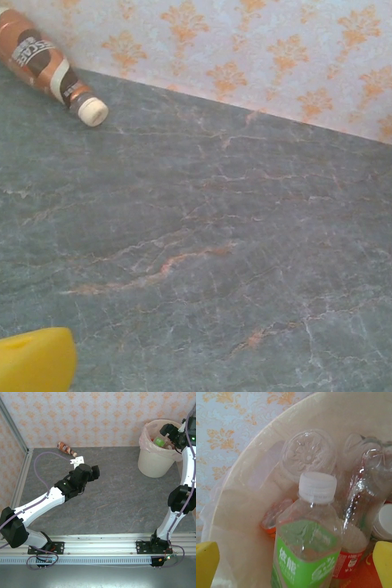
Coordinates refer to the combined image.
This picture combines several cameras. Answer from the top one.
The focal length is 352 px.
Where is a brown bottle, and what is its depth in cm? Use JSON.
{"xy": [39, 63], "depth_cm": 39.4}
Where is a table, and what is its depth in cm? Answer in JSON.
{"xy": [226, 260], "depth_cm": 38.2}
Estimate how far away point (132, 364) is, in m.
0.299
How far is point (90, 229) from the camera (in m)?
0.354
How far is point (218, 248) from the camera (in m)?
0.388
